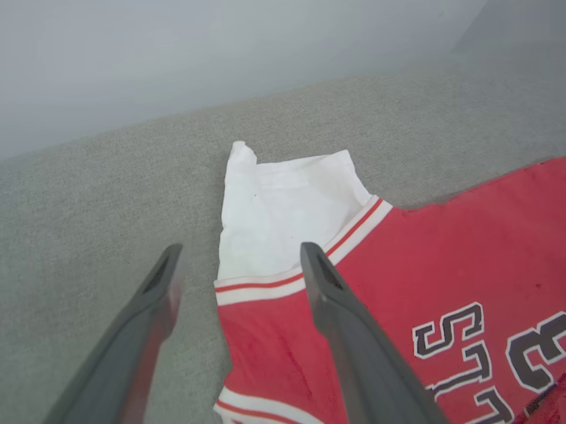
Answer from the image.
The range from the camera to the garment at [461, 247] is 10.7 in.
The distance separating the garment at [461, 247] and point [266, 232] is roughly 6.7 in.
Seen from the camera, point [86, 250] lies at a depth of 9.0 in.
